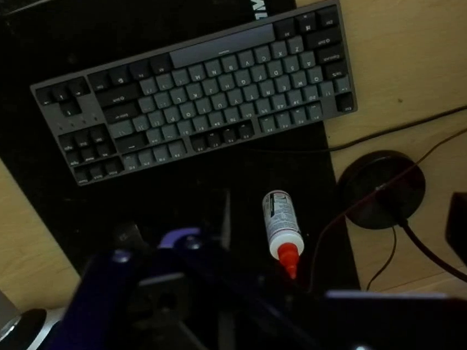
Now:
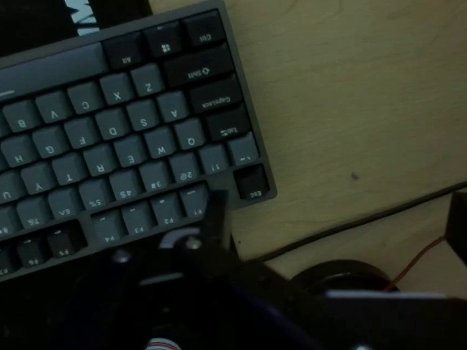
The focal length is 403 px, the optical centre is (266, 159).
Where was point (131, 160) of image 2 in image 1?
[284, 88]
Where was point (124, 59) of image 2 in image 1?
[286, 34]
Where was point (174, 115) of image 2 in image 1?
[308, 64]
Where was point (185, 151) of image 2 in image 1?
[312, 84]
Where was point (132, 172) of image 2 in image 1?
[283, 95]
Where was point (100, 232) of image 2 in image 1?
[265, 126]
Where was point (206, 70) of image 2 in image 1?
[328, 40]
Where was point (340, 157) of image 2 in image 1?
[392, 89]
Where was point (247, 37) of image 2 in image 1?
[347, 17]
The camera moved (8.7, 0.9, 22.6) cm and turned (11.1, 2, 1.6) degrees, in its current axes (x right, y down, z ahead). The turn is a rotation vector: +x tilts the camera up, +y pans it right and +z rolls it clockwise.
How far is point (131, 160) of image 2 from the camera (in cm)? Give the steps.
Same point in image 1: (284, 88)
Lens distortion: small
Corrected for the turn = (284, 88) rotated by (-11.1, -2, -1.6) degrees = (269, 167)
Shift in x = 269 - 131 = 138 px
Pixels from centre = 269 - 266 = 3 px
Depth = (focal length · move right - pixels from centre · move ahead) / shift = (403 · 8.7 - 3 · 22.6) / 138 = (3506.1 - 67.8) / 138 = 3438.3 / 138 = 24.9 cm
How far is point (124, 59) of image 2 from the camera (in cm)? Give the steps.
Same point in image 1: (286, 34)
Lens distortion: small
Corrected for the turn = (286, 34) rotated by (-11.1, -2, -1.6) degrees = (269, 115)
Shift in x = 269 - 124 = 145 px
Pixels from centre = 269 - 266 = 3 px
Depth = (focal length · move right - pixels from centre · move ahead) / shift = (403 · 8.7 - 3 · 22.6) / 145 = (3506.1 - 67.8) / 145 = 3438.3 / 145 = 23.7 cm
